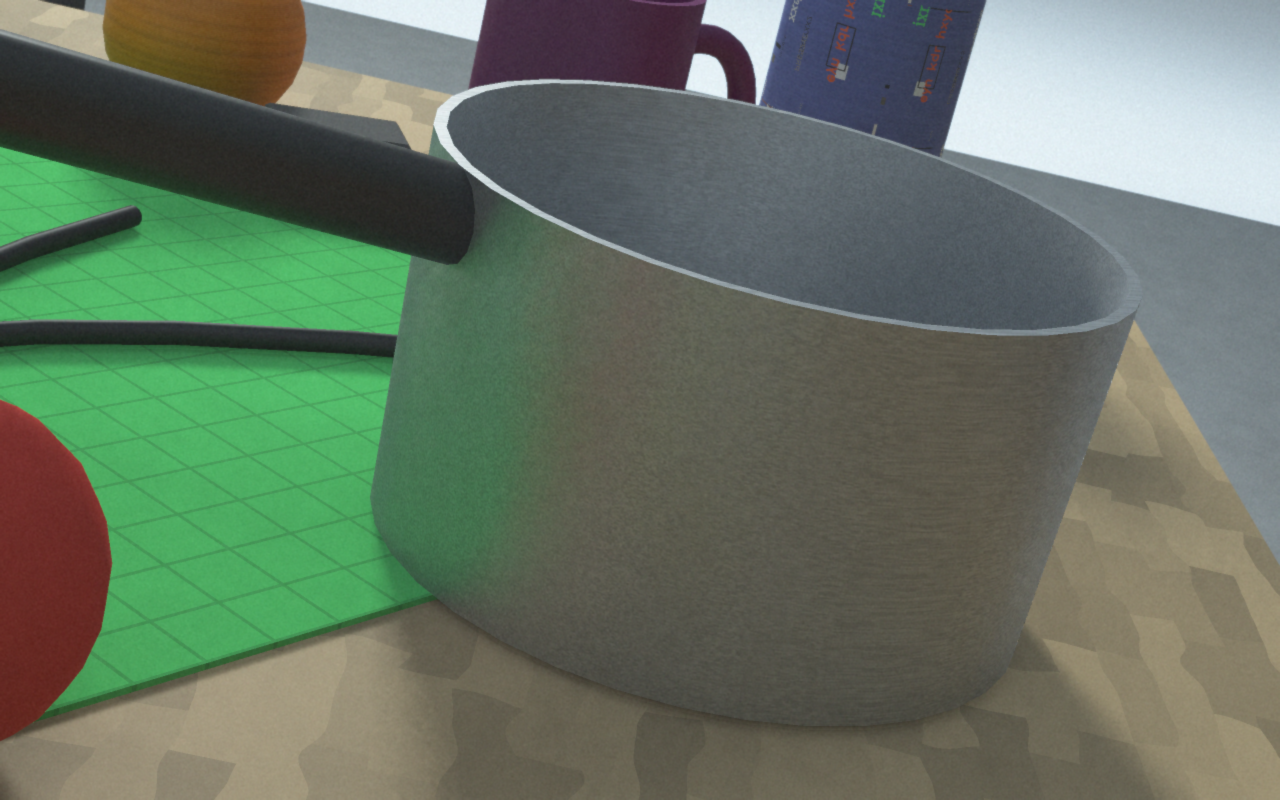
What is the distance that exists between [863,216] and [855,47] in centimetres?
22.8

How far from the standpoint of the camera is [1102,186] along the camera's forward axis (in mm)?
5146

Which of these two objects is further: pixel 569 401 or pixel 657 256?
pixel 657 256

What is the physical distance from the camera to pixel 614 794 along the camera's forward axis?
0.435 metres

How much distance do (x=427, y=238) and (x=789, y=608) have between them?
4.33 inches

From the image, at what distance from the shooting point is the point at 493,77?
0.678 metres

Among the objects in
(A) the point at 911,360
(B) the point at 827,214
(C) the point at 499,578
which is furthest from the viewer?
(B) the point at 827,214

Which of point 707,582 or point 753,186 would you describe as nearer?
point 707,582

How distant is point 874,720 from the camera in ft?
1.585

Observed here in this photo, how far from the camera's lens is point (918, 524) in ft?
1.516

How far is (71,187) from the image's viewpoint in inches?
27.39

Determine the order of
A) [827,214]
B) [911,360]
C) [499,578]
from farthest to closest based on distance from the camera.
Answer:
[827,214]
[499,578]
[911,360]

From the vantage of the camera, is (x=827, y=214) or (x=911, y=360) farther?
(x=827, y=214)

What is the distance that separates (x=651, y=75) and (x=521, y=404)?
23.3cm

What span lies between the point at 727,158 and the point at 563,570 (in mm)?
168

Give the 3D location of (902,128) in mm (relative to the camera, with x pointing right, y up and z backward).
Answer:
(98, 102, -820)

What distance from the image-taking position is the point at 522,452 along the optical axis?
467 mm

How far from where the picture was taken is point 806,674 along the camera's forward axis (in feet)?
1.544

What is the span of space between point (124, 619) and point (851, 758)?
0.514ft

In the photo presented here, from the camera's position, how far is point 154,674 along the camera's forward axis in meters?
0.435

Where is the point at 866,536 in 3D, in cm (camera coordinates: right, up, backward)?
(4.8, -2.9, -45.8)

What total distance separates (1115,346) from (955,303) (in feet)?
0.335

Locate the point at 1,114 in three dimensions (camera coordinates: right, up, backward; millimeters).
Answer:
(-121, 54, -414)
